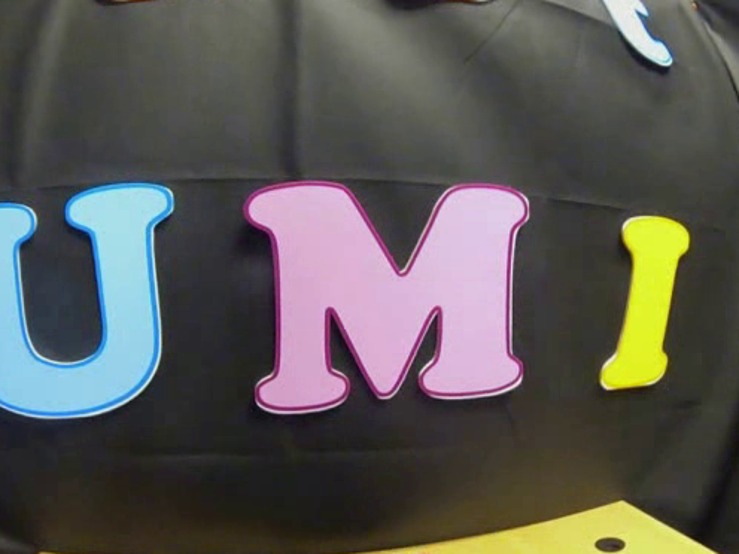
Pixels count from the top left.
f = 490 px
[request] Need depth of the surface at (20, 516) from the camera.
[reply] 49.8 cm
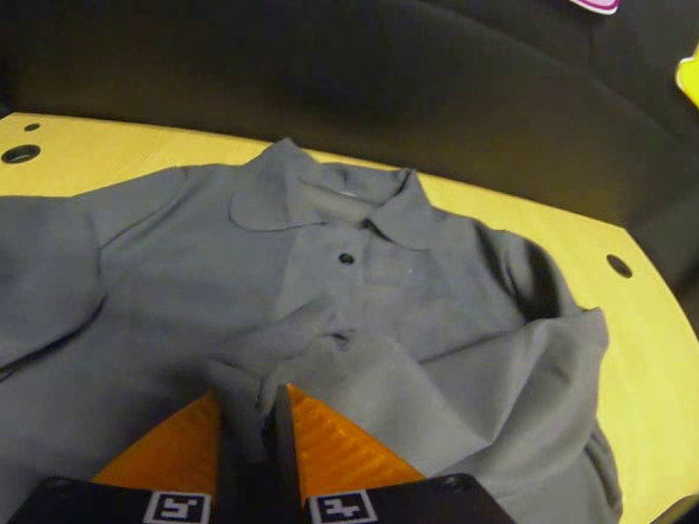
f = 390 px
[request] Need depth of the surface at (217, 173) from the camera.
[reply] 37.7 cm
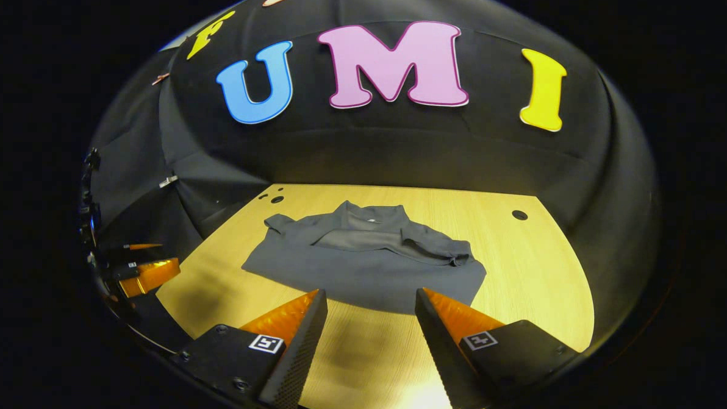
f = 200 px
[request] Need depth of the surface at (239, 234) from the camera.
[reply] 52.5 cm
